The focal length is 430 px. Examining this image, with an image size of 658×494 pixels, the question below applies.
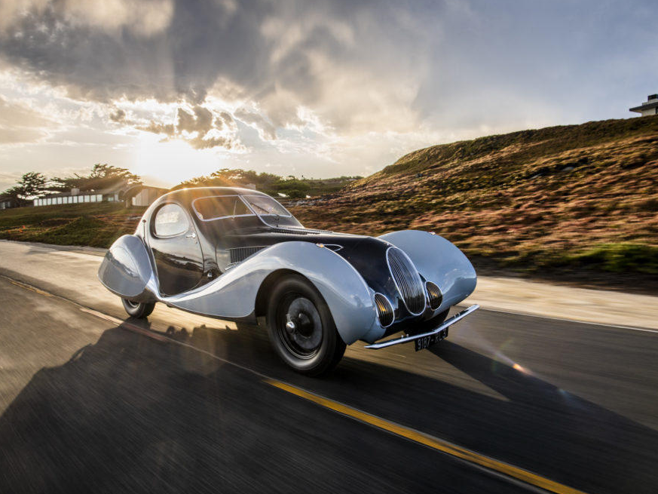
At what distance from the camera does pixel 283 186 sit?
69941 millimetres

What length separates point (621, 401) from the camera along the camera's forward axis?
114 inches

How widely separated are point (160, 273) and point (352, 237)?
2.57 meters

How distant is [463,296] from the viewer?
14.0ft

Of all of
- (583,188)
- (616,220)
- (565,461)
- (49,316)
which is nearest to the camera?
(565,461)

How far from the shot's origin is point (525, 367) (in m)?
3.54

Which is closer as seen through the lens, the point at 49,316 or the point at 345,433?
the point at 345,433

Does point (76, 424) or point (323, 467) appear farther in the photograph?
point (76, 424)

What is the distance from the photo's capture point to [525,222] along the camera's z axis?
14280mm

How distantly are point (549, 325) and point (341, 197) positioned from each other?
34171 millimetres

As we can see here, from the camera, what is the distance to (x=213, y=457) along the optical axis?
2331 millimetres

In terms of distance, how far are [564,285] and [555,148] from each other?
32.3 meters

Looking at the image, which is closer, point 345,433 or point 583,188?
point 345,433

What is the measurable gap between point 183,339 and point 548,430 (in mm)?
3583

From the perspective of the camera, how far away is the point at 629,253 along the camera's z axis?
8439 mm

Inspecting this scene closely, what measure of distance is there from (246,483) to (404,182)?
4030cm

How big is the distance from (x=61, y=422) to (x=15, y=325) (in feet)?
11.2

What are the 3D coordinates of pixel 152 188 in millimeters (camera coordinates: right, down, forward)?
(-24378, -8014, 59167)

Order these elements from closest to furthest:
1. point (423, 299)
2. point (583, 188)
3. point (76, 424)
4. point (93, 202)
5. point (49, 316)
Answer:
1. point (76, 424)
2. point (423, 299)
3. point (49, 316)
4. point (583, 188)
5. point (93, 202)

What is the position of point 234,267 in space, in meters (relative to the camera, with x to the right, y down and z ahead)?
(-0.87, 0.19, 3.94)

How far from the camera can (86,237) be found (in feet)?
78.2

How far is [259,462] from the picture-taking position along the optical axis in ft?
7.47

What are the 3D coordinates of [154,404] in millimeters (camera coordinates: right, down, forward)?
(-1231, 1108, 3009)
